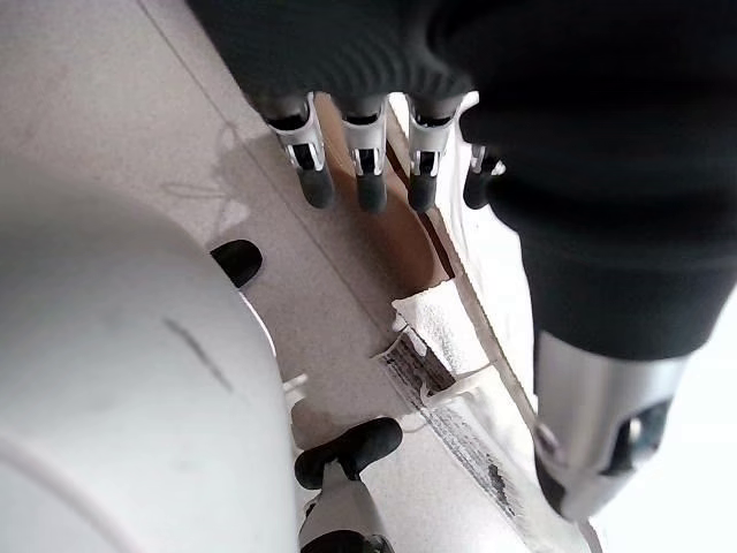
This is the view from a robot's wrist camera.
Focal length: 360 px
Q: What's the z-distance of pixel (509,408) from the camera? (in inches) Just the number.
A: 22.0
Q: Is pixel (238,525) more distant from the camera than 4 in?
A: Yes
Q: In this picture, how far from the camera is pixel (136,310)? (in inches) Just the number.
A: 5.7
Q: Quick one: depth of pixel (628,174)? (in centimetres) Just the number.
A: 4.8
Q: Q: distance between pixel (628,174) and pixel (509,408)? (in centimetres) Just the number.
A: 56.9
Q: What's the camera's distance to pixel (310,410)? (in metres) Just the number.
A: 0.655
